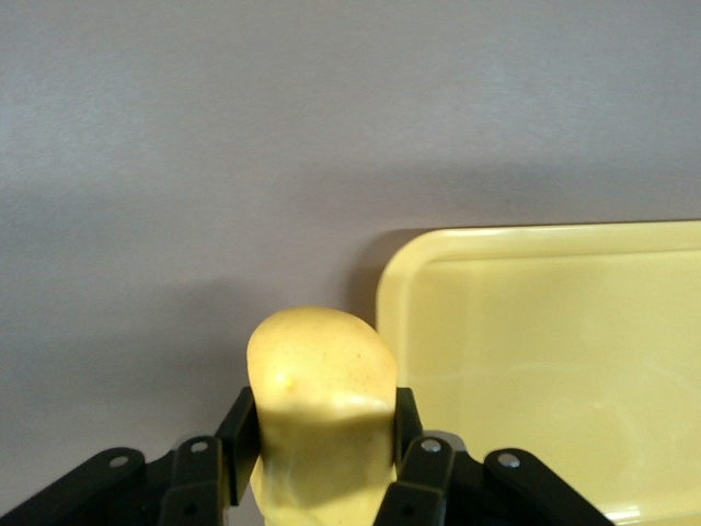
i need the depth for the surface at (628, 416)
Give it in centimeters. ~28.3 centimeters
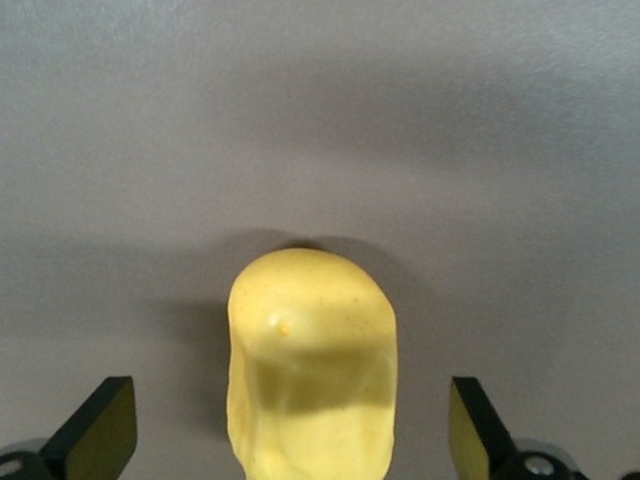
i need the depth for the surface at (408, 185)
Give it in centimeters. ~17.0 centimeters
